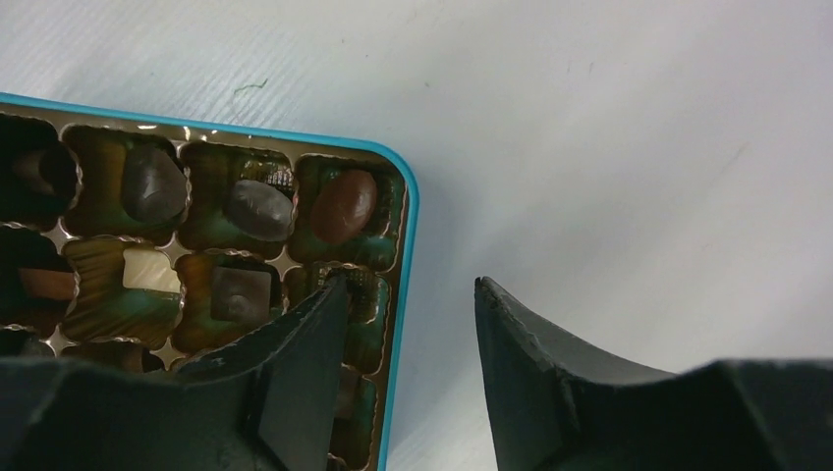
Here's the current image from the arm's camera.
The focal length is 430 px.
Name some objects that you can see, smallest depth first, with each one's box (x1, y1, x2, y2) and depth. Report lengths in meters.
1. blue-rimmed chocolate box: [0, 94, 418, 469]; 0.162 m
2. dark round chocolate: [121, 144, 187, 224]; 0.165 m
3. brown oval chocolate: [309, 170, 377, 244]; 0.165 m
4. brown rectangular chocolate: [18, 268, 76, 301]; 0.165 m
5. dark round chocolate: [225, 180, 293, 241]; 0.170 m
6. white chocolate piece: [123, 248, 181, 293]; 0.176 m

